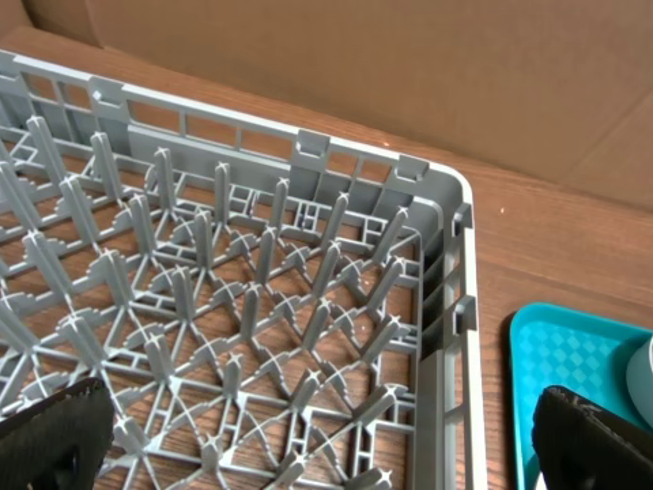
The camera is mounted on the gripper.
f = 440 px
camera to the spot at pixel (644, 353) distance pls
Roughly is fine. 0.42 m
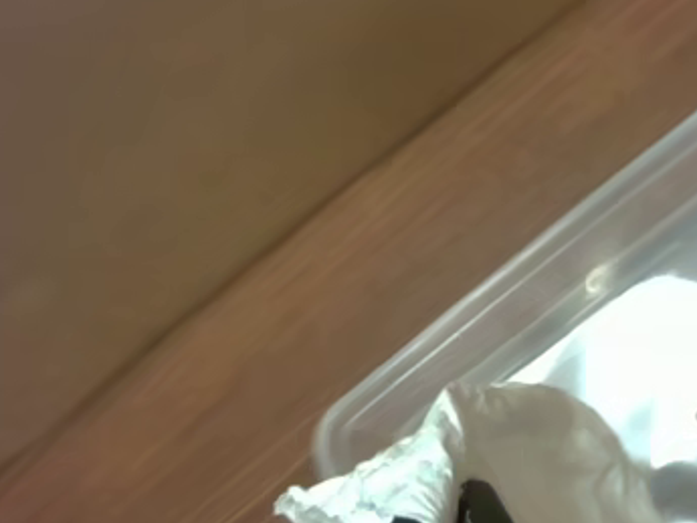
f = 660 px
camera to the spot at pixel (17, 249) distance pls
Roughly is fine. 0.41 m
